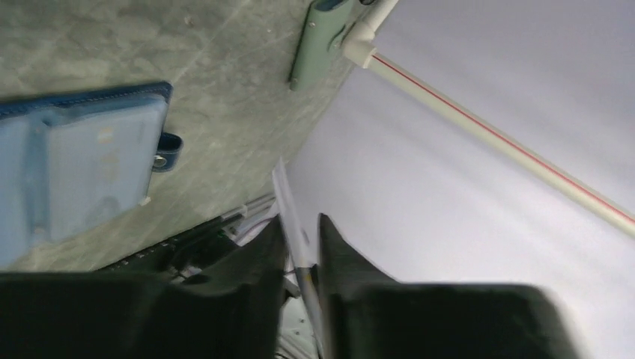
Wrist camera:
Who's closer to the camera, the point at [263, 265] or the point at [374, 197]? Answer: Closer: the point at [263, 265]
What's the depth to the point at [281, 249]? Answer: The camera is 10.7 centimetres from the point at [281, 249].
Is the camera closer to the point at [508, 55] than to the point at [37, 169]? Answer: No.
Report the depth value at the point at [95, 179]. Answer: Its depth is about 18.8 centimetres.
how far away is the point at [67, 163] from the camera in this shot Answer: 16.4 centimetres.
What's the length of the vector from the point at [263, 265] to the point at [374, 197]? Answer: It's about 62.9 centimetres.
